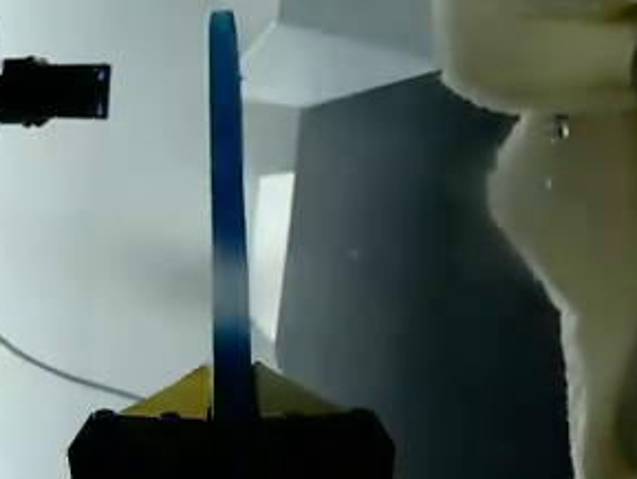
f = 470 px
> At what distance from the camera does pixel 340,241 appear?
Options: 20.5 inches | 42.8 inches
20.5 inches
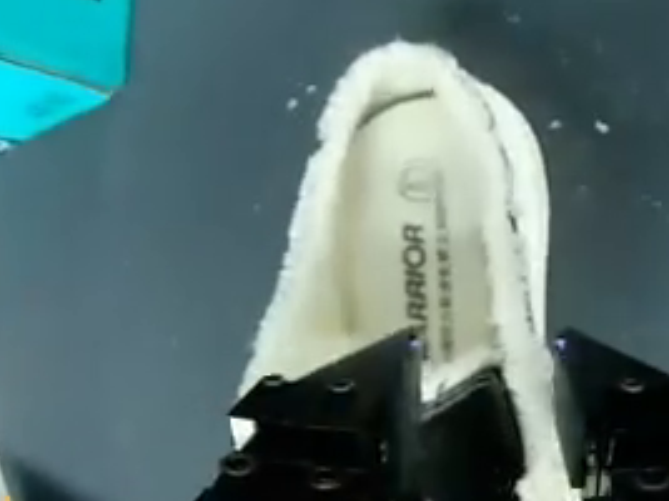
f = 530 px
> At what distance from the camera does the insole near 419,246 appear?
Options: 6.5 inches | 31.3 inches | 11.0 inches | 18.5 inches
6.5 inches
